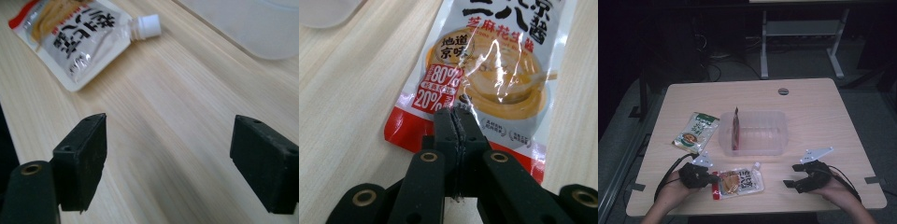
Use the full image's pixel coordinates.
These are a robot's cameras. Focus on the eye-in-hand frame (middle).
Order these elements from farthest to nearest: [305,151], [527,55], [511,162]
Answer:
[527,55] → [305,151] → [511,162]

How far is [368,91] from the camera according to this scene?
12.3 centimetres

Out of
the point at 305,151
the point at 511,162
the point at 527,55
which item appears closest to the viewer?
the point at 511,162

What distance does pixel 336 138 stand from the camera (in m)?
0.113

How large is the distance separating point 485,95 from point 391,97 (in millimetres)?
58

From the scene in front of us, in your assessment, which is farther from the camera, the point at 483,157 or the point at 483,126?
the point at 483,126

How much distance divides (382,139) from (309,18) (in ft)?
0.313

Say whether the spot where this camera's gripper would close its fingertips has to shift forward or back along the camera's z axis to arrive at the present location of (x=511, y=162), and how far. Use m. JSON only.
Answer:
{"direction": "back", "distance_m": 0.046}

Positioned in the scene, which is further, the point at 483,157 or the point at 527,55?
the point at 527,55

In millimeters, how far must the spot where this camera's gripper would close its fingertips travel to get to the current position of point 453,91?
20

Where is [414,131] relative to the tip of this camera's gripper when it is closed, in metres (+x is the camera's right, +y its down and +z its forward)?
(-0.021, 0.003, 0.002)

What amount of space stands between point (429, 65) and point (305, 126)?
0.082 meters

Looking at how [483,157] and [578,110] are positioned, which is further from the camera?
[578,110]

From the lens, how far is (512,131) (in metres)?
0.122

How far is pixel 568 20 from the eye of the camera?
0.157 metres

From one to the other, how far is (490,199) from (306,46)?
0.140m

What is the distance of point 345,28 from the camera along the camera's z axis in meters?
0.132

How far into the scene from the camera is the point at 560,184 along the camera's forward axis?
0.127 meters

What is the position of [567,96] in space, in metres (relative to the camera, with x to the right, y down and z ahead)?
(0.082, -0.011, 0.146)

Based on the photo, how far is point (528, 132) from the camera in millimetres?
125

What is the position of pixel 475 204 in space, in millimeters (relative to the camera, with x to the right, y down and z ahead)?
(14, 51, 112)

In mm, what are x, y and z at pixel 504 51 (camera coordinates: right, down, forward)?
(34, -37, 127)

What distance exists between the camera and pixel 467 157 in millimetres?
74

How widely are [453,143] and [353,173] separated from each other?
69 mm

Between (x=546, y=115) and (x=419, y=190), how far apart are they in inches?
4.21

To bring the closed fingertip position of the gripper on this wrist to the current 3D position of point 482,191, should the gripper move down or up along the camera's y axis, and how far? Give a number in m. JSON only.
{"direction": "down", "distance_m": 0.019}

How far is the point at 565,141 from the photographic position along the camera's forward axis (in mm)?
136
